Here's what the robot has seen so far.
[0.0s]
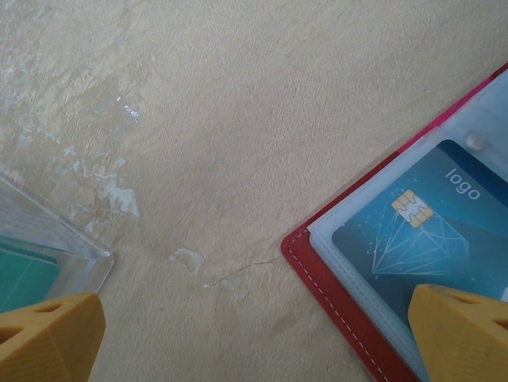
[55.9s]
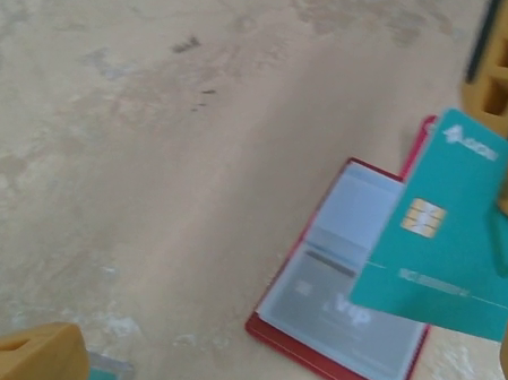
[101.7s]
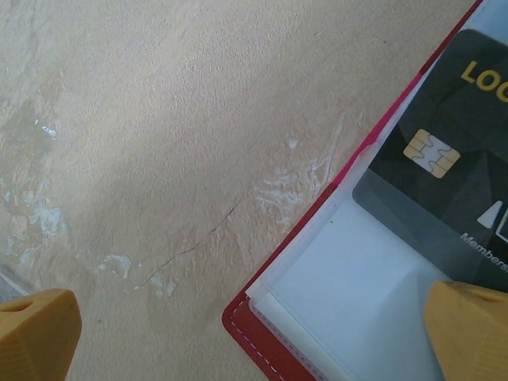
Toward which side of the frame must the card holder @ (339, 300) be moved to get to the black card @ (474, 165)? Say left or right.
Right.
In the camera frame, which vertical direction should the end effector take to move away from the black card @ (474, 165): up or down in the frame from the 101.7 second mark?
Down.
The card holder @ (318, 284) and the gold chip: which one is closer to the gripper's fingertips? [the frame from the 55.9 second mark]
The gold chip.
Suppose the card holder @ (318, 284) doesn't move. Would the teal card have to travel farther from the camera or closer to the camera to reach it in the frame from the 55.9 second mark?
Farther.
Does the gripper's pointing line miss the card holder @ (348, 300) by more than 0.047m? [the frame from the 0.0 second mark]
Nope.
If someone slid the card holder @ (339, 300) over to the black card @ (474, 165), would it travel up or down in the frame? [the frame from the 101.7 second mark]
Up.
